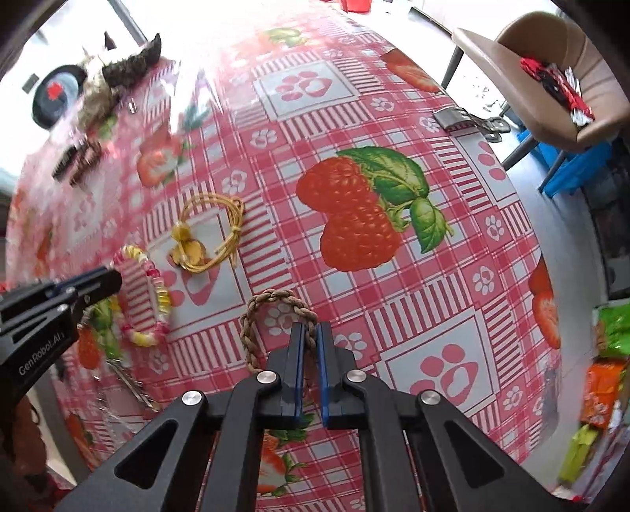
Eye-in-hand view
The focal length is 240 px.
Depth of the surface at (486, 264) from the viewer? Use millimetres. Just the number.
129
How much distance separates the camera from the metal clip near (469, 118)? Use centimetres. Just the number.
14.2
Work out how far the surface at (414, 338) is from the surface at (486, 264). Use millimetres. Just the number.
70
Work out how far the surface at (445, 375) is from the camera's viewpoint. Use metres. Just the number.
0.121
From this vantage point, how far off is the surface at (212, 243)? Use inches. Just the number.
5.8
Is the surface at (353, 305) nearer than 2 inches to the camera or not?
no
